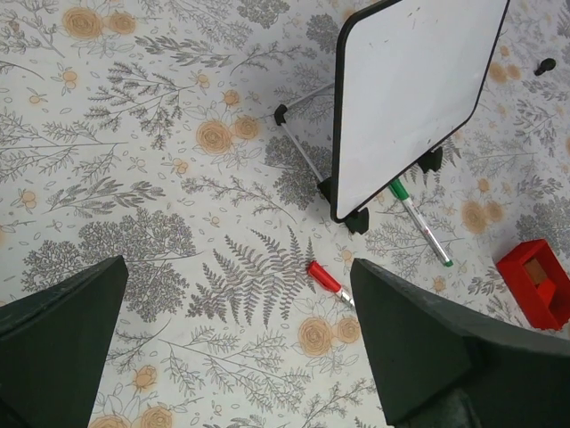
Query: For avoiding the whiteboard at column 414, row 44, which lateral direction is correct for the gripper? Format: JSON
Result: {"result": "left"}
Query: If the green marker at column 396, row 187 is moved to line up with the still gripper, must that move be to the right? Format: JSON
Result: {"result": false}
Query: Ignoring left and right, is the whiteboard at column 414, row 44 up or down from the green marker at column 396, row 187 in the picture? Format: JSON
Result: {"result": "up"}
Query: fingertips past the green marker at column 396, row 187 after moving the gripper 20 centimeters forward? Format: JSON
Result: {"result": false}
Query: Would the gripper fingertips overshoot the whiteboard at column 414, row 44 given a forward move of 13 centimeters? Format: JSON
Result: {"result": false}
